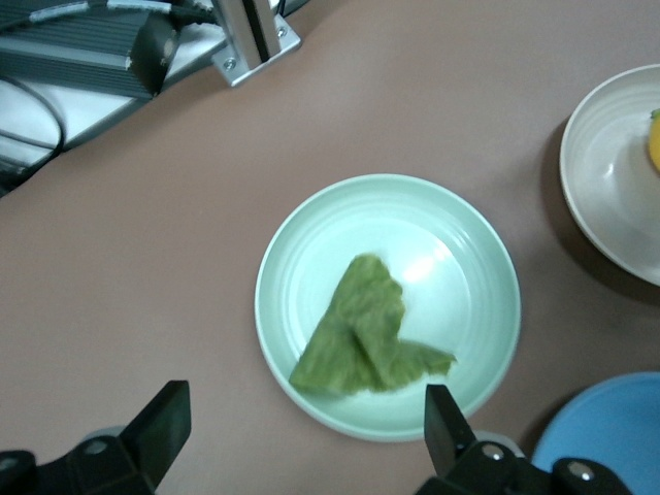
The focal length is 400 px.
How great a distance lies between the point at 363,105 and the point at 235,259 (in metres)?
0.183

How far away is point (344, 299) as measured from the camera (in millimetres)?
310

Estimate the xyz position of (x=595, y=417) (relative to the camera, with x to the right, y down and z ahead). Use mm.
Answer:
(191, 120, 288)

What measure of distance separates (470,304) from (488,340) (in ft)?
0.100

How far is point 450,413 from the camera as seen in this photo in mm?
126

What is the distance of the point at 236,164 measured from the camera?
14.32 inches

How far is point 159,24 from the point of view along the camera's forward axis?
372 mm

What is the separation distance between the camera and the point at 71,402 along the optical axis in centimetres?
32.1

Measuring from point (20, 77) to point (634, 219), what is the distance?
57.5cm

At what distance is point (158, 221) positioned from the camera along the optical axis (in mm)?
355

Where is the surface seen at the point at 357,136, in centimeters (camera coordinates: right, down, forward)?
(2.2, -10.5, 36.4)

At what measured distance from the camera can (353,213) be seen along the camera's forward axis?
0.335 m

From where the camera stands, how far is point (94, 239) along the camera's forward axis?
1.162 ft

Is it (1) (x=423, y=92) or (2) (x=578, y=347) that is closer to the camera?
(2) (x=578, y=347)

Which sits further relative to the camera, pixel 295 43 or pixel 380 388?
pixel 295 43

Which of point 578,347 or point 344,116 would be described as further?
point 344,116

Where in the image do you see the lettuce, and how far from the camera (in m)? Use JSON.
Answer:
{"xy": [361, 336], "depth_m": 0.298}

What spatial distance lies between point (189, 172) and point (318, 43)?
178 mm
